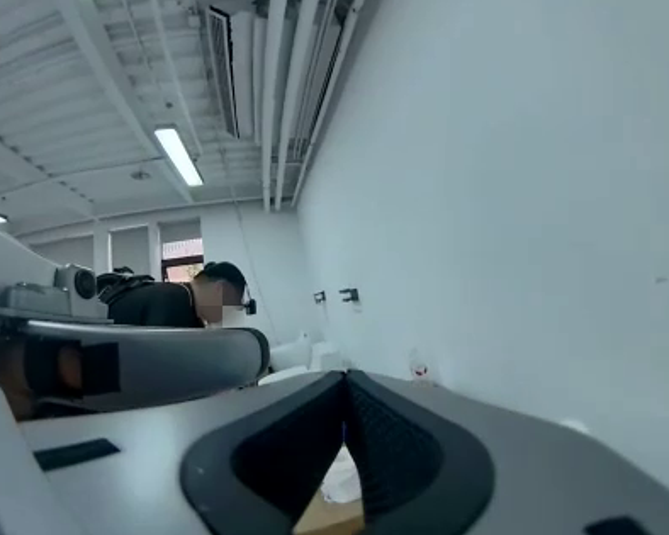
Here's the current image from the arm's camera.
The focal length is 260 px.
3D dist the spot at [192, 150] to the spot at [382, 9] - 7.7 feet
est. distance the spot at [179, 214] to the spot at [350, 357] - 10.8 feet
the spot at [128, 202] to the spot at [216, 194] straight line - 4.5 feet
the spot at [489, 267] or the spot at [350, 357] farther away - the spot at [350, 357]
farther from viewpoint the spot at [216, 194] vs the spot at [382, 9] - the spot at [216, 194]
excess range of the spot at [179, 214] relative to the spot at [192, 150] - 4.0 feet
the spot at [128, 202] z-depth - 10.6 feet
